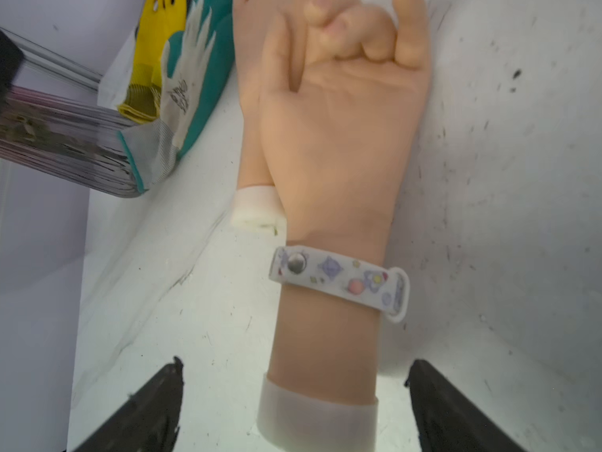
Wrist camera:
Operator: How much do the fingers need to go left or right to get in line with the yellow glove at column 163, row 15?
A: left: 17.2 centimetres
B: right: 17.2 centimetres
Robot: A
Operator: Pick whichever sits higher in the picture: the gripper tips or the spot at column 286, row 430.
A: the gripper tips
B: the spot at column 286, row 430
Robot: A
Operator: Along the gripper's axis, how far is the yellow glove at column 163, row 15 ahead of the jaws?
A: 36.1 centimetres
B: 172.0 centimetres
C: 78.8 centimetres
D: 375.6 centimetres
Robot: A
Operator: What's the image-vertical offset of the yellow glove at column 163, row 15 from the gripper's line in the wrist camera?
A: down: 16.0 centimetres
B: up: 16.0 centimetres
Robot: B
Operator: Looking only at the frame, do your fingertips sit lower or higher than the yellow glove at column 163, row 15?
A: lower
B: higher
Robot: A
